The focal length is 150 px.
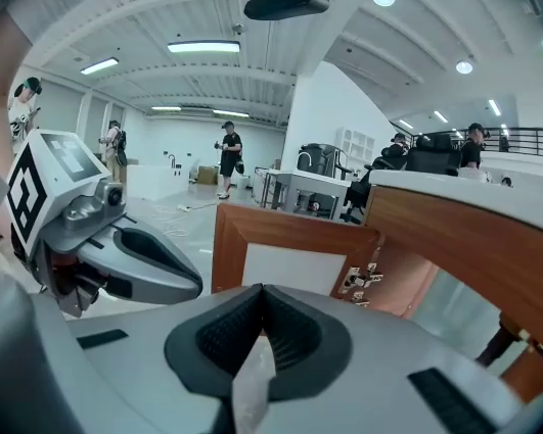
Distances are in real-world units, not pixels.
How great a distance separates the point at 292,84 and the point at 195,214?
3350mm

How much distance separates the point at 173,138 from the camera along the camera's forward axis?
5.460m

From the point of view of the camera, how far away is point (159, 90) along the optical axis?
3403 millimetres

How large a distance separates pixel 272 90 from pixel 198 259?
175.87 inches

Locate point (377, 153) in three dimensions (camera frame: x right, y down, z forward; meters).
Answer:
(2.928, -1.698, 3.604)

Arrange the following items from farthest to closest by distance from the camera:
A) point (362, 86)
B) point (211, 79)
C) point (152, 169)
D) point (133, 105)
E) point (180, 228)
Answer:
1. point (362, 86)
2. point (133, 105)
3. point (211, 79)
4. point (152, 169)
5. point (180, 228)

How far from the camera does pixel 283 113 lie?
14.829ft

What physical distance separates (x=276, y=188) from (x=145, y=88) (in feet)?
18.788

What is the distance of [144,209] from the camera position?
1.968 meters

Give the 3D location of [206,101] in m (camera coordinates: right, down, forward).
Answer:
(-2.171, -3.879, 4.170)

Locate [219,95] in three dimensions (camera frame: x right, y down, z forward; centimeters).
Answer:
(-164.1, -389.9, 398.9)

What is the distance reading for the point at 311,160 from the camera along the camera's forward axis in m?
2.390

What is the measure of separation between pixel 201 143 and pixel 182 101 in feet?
6.105

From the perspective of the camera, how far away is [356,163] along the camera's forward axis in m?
3.628

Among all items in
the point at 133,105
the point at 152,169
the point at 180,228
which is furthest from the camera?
the point at 133,105

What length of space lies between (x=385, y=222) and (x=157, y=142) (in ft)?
26.288

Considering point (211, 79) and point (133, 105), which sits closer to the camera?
point (211, 79)

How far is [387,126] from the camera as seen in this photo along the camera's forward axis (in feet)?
11.382

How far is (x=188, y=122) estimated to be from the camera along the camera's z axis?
5.320 metres

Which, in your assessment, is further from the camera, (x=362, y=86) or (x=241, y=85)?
(x=362, y=86)

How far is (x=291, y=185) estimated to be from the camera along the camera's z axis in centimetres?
98.7

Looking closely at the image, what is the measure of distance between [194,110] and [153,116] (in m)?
2.103

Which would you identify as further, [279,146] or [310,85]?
[279,146]
